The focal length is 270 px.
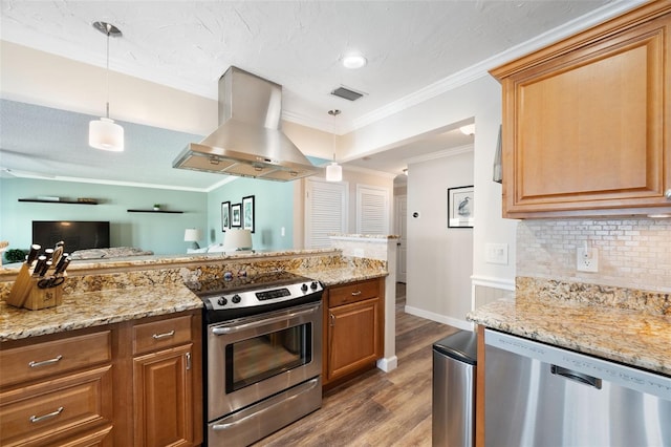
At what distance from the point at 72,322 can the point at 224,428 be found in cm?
97

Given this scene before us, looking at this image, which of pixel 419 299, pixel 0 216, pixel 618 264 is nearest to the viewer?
pixel 618 264

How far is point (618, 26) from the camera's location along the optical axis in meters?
1.12

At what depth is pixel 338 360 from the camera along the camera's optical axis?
7.09ft

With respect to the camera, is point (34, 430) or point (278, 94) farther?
point (278, 94)

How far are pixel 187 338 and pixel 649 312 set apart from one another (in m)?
2.25

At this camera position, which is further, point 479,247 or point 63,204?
point 63,204

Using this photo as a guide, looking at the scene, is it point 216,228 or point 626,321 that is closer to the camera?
point 626,321

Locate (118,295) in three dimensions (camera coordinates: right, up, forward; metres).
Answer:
(-1.26, -0.42, 1.59)

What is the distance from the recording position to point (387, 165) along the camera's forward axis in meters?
4.64

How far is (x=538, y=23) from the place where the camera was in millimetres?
1580

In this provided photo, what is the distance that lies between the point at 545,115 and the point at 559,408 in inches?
50.0

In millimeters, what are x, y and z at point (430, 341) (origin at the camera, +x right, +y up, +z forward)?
(1098, -1364, 3170)

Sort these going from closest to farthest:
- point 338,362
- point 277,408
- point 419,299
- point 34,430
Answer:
point 34,430 → point 277,408 → point 338,362 → point 419,299

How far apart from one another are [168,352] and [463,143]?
3631mm

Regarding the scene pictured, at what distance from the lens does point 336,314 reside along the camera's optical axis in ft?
6.98

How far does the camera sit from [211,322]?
58.8 inches

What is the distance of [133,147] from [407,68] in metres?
3.67

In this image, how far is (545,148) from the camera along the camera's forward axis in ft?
4.35

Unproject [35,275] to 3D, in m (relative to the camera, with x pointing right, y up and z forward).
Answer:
(-1.46, -0.25, 1.33)

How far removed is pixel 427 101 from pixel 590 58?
1.24 metres

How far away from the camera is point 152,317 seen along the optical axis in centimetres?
135

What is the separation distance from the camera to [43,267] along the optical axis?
1.37 m
